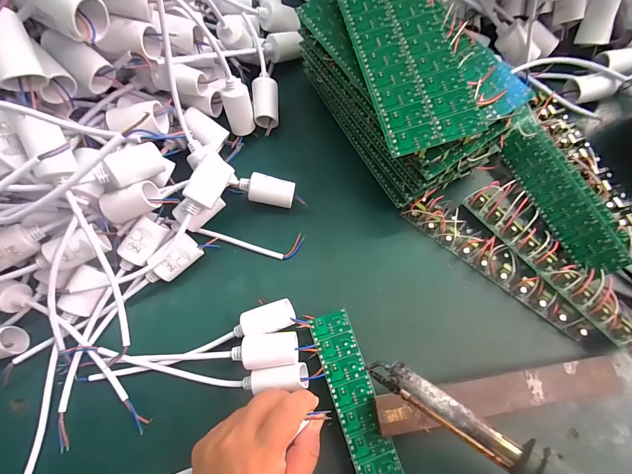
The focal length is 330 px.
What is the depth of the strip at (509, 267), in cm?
31.7
